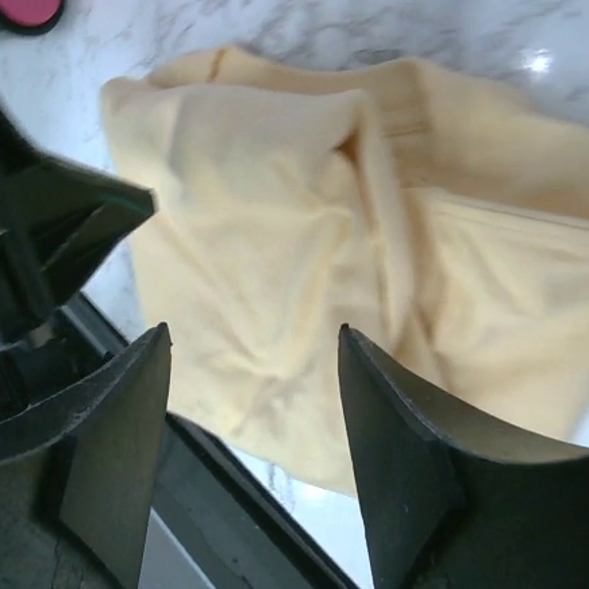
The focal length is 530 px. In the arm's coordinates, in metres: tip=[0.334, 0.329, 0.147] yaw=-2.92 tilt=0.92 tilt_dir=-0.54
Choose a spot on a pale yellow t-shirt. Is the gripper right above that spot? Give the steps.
Pale yellow t-shirt: at (395, 200)
Where the gripper would land: (421, 264)
Offset right in the picture ≈ -0.009 m
Offset up in the picture ≈ 0.027 m
Picture right, in the arm's axes = (cos(yaw), sin(yaw)) = (cos(-2.92), sin(-2.92)) = (-0.976, -0.220)
Picture up, in the arm's axes = (-sin(yaw), cos(yaw)) = (0.220, -0.976)
Move = offset right * picture right + offset up * picture up = -0.009 * (-0.976, -0.220) + 0.027 * (0.220, -0.976) = (0.015, -0.024) m
Target = tip + move = (0.334, 0.329) + (0.015, -0.024) = (0.349, 0.305) m
Length of the move = sqrt(0.015^2 + (-0.024)^2) = 0.028 m
Lined up (within 0.02 m)? 0.028 >= 0.02, so no
